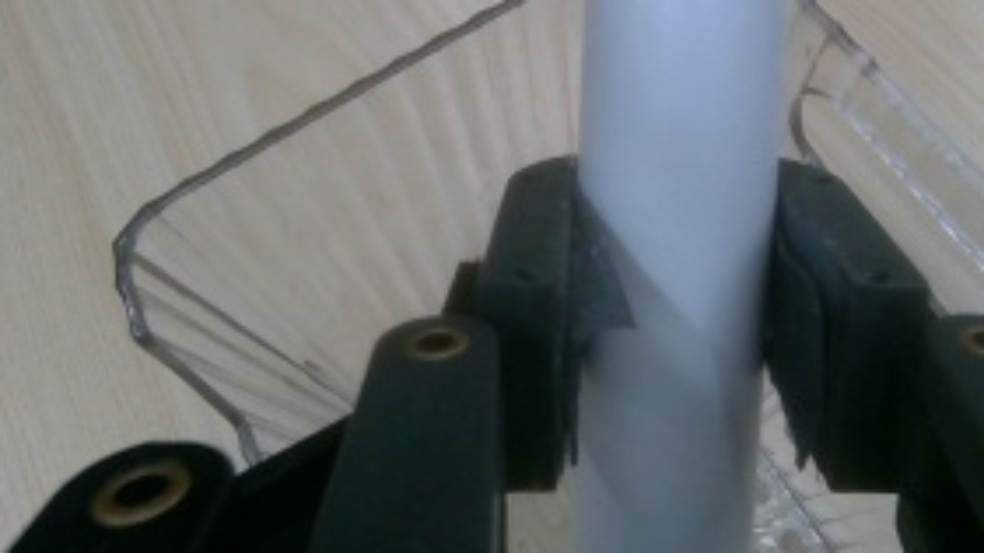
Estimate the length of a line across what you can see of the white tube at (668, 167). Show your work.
Physical size ≈ 2.3 cm
Endpoints: (579, 163), (775, 173)
Size in the image = sqrt((775 - 579)^2 + (173 - 163)^2) = 196 px
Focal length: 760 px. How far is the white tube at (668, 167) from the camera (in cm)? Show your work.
Depth = focal length * physical size / size in the image = 760 * 2.3 / 196 = 8.9 cm
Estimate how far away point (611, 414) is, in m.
0.089
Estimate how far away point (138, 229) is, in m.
0.205
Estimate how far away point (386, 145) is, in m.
0.220
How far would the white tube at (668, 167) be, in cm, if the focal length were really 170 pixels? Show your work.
Depth = focal length * physical size / size in the image = 170 * 2.3 / 196 = 2.0 cm
